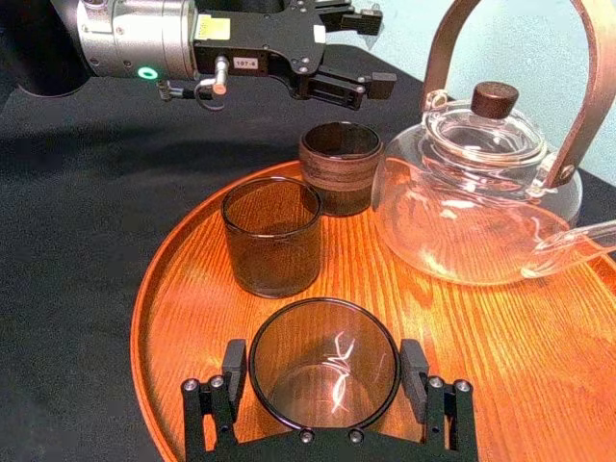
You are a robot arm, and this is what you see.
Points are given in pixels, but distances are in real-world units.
From the point at x=223, y=192 to the point at x=523, y=63 it is 0.383 m.
From the point at x=492, y=156 to the point at x=445, y=159 it is 0.028 m.
From the point at x=539, y=155 to the point at x=185, y=21 it is 0.253 m.
The depth of the point at x=523, y=63 is 0.444 m.
The camera depth at the point at x=445, y=159 is 0.247 m.
The distance from the camera to the point at x=492, y=156 comes out to 0.233 m.
